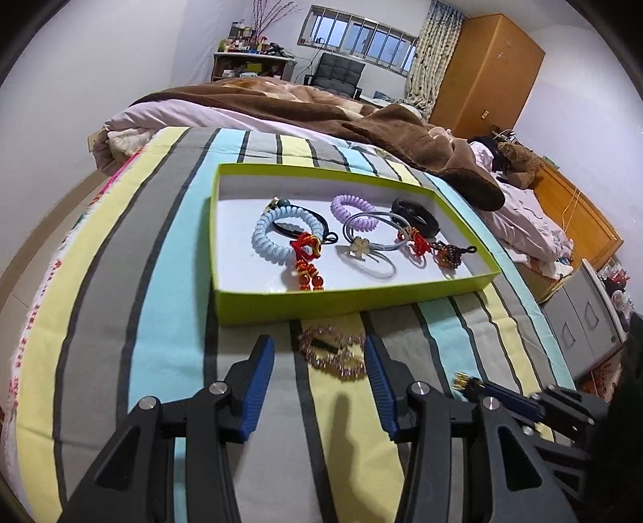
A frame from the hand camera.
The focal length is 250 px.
Find the distance between the point at <427, 187> and the camera. I need it in millimeters.
=> around 402 mm
Is the cream flower at <360, 246> further back in the scene than the point at <311, 367>? Answer yes or no.
=> yes
How far from the camera would you say the white floor at <242, 273> is in millimeters?
=> around 165 mm
Tell me the distance from the viewpoint to the bedspread at <161, 322>. I need it in millimeters.
=> around 124 mm
Is the distance from the camera to the brown fleece blanket at <402, 125> greater than the distance to the pink bedding at <241, 117>? Answer yes or no.
=> yes
